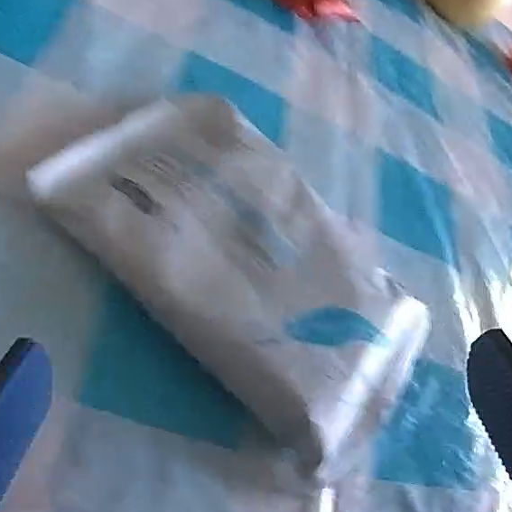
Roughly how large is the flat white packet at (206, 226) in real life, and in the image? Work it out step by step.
Real size ≈ 14.5 cm
Edge pixels: (103, 124), (391, 407)
Size in the image = √((391 - 103)² + (407 - 124)²) = 404 px
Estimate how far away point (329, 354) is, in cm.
17.3
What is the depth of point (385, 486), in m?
0.179
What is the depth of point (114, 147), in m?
0.186
